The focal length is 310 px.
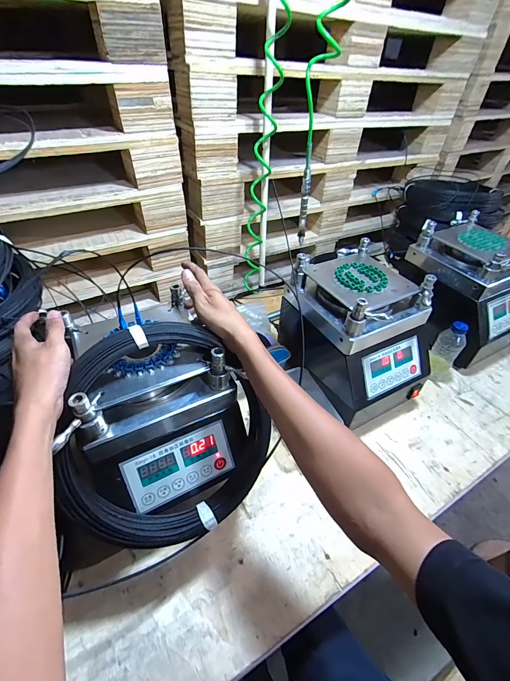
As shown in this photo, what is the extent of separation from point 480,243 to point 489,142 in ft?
3.625

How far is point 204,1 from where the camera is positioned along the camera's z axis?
2.127 ft

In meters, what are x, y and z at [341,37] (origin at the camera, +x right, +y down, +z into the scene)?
(0.229, -0.805, 0.834)

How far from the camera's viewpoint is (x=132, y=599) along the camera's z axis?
1.517 ft

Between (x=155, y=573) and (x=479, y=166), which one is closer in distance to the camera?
(x=155, y=573)

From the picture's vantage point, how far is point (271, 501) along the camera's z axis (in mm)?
576

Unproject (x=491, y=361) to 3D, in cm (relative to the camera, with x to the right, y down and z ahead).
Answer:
(65.1, 5.9, 86.5)

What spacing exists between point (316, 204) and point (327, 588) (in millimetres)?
1065

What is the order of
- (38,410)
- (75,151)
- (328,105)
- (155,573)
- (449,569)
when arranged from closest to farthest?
(449,569) < (38,410) < (155,573) < (75,151) < (328,105)

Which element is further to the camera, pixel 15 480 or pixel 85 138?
pixel 85 138

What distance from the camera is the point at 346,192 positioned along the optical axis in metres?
1.126

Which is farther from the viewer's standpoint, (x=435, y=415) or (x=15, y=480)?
(x=435, y=415)

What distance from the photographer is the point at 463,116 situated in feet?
3.830

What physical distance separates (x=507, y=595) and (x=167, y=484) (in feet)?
1.269

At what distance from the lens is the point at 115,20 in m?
0.595

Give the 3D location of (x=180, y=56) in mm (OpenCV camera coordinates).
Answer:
(-165, -632, 699)

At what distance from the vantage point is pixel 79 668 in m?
0.406

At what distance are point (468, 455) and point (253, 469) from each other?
1.598 ft

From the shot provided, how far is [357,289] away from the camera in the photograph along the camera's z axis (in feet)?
1.969

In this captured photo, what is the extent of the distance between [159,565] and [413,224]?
124.2cm

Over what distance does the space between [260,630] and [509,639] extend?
355 millimetres

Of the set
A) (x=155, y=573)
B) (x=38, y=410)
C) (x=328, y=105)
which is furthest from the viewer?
(x=328, y=105)

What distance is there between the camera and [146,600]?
46.3cm
